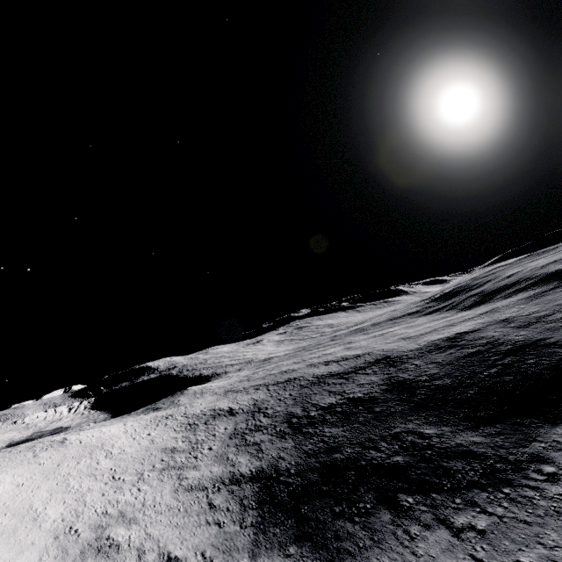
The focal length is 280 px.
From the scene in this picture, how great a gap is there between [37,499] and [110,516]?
12.6 meters

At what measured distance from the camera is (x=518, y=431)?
31.2 m

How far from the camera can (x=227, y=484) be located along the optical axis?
42.1 m

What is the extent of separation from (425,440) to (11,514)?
182 ft

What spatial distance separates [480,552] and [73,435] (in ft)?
249

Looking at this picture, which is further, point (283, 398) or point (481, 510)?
point (283, 398)

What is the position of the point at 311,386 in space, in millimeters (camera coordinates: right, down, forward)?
(7870, 27489, 73000)

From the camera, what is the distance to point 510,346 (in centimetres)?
4969

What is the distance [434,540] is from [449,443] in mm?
13329

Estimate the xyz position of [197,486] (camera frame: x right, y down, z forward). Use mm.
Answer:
(-12712, 31213, 42594)

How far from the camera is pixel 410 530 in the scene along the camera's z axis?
25250mm

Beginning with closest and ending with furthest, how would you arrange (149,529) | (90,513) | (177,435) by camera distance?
(149,529), (90,513), (177,435)

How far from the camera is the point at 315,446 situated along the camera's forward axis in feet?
149

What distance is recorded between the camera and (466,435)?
34.1 meters

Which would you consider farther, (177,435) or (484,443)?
(177,435)

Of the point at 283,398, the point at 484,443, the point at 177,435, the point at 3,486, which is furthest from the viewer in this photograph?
the point at 283,398

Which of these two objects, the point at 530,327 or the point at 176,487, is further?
the point at 530,327

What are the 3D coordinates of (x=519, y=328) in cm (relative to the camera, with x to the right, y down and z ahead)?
(4725, 948, 5569)

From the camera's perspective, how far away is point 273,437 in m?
52.2

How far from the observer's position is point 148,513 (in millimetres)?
38000

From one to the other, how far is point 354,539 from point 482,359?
126 feet

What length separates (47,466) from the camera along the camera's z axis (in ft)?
160

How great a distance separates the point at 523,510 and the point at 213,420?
197 ft
